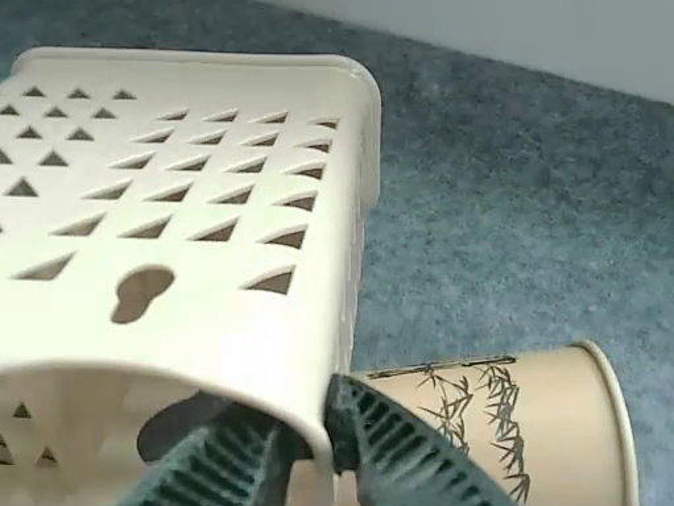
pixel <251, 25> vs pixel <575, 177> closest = Pixel <575, 177>
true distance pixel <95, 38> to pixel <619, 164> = 299 millimetres
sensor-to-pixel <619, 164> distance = 318 millimetres
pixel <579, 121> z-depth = 335 millimetres
